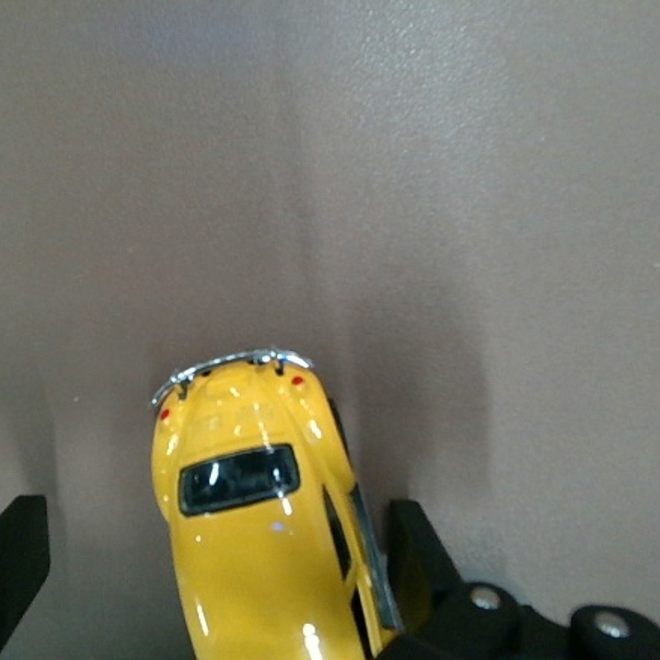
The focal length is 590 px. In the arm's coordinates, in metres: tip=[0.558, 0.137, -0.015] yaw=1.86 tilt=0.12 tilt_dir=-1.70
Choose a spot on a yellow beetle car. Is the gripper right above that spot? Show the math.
Yellow beetle car: pixel (279, 570)
Spot straight below the gripper: (222, 513)
Gap right in the image ≈ 0.019 m
Gap up in the image ≈ 0.009 m (as if seen from straight overhead; perspective puts the point's pixel below the landing spot)
Image right, in the arm's axes = (cos(yaw), sin(yaw)) = (cos(1.86), sin(1.86)) = (-0.285, 0.958)
Image up, in the arm's axes = (-sin(yaw), cos(yaw)) = (-0.958, -0.285)
Move = gap right × image right + gap up × image up = 0.019 × (-0.285, 0.958) + 0.009 × (-0.958, -0.285) = (-0.014, 0.016) m
New position = tip + move = (0.558, 0.137) + (-0.014, 0.016) = (0.544, 0.153) m
Length of the move = √((-0.014)² + 0.016²) = 0.021 m
Lined up (within 0.02 m)? 0.021 ≥ 0.02, so no
